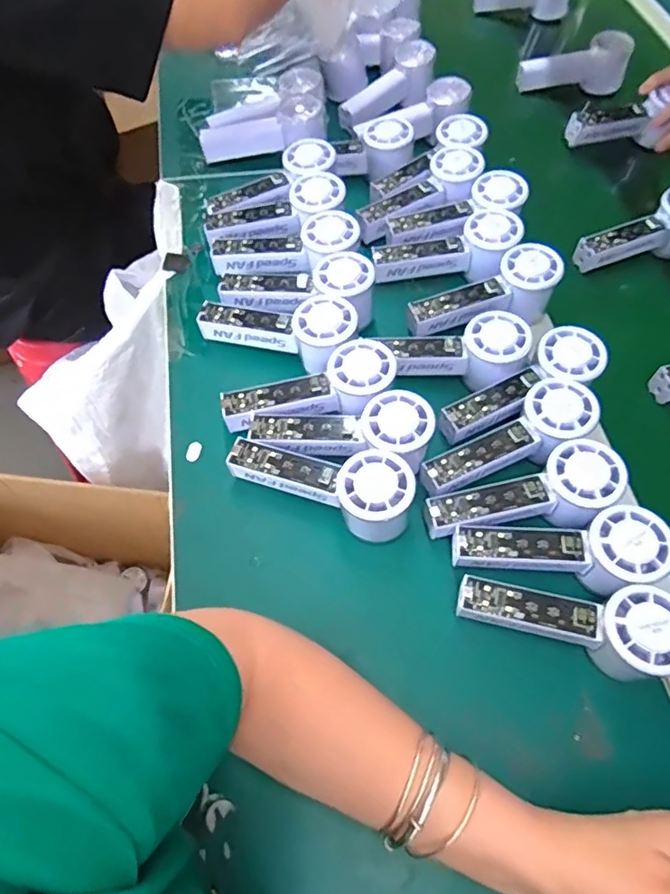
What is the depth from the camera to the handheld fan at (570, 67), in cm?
78.5
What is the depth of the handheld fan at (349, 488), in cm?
44.7
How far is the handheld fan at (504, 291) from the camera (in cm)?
55.0
